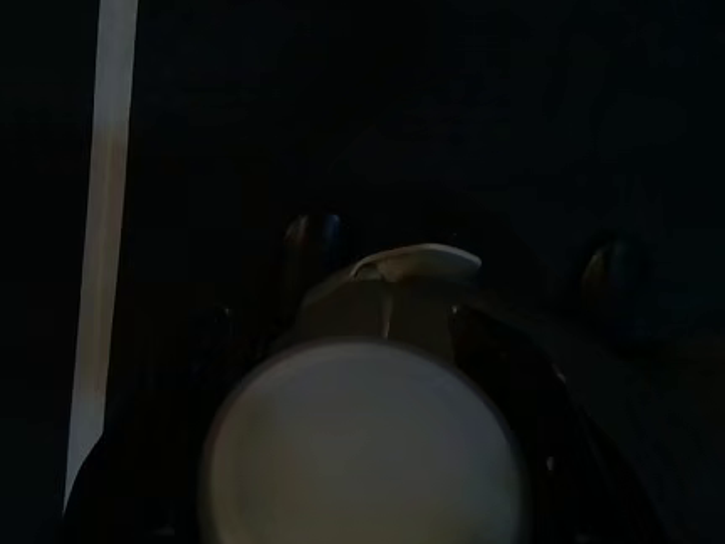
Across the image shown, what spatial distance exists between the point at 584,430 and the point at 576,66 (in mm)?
594

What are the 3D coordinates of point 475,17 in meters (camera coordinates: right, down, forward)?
(0.095, -0.217, 0.585)

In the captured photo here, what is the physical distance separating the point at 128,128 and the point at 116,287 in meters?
0.141

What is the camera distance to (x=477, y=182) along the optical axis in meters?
0.617

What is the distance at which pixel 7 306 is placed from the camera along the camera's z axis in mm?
577

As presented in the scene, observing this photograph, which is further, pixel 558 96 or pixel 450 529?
pixel 558 96

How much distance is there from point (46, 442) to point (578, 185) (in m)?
0.546

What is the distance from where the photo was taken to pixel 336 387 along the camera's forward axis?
8.1cm

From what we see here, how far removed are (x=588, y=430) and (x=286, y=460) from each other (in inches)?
1.40

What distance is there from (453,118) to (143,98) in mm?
268

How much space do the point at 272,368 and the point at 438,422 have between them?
0.020 m

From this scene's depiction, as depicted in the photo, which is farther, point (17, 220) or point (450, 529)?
point (17, 220)

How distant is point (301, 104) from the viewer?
0.577 meters

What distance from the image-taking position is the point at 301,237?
0.601 metres

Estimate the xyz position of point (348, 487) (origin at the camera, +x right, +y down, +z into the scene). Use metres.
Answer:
(-0.002, 0.024, 0.076)

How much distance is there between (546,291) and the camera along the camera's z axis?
64.8 centimetres

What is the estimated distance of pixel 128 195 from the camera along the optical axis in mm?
573

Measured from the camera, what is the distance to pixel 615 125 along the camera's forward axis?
63.6 centimetres

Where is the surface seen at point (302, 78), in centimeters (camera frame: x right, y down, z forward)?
(-5.1, -16.4, 57.3)

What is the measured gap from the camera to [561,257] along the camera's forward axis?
646 mm
